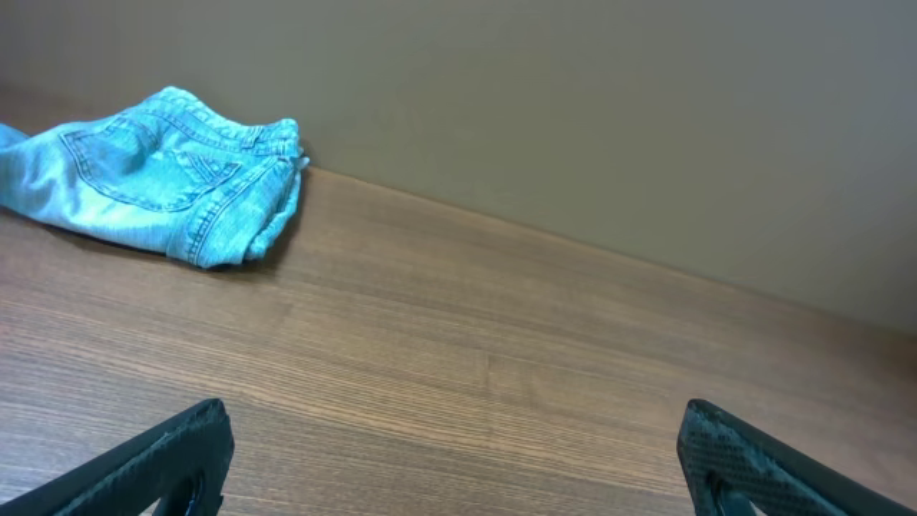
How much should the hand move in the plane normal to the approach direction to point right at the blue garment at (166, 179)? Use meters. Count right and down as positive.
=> -0.267, 0.047
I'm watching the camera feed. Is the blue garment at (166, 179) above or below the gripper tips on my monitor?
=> above
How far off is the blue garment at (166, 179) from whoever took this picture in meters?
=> 0.421
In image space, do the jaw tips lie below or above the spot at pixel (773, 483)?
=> above
